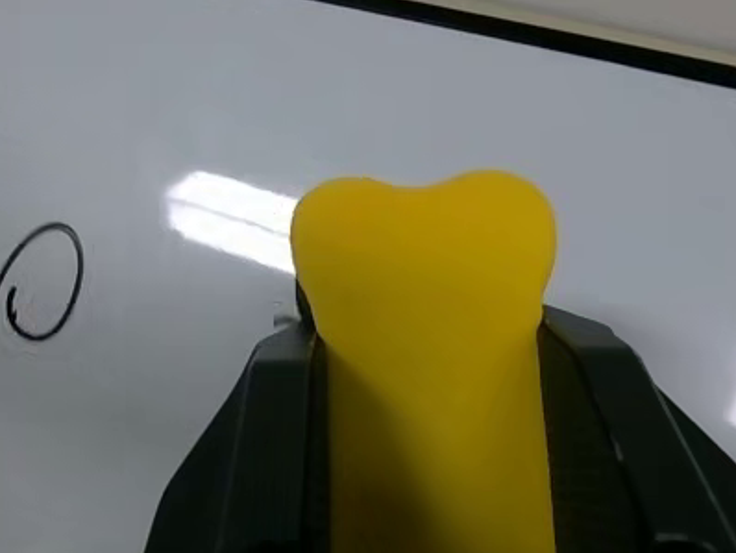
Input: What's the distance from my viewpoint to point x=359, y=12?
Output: approx. 16.9cm
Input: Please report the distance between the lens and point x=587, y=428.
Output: approx. 7.4cm
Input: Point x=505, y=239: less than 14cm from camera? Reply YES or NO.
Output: YES
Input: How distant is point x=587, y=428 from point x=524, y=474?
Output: approx. 1.7cm
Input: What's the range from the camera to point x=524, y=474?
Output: approx. 8.8cm
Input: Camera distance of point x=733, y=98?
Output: approx. 14.5cm
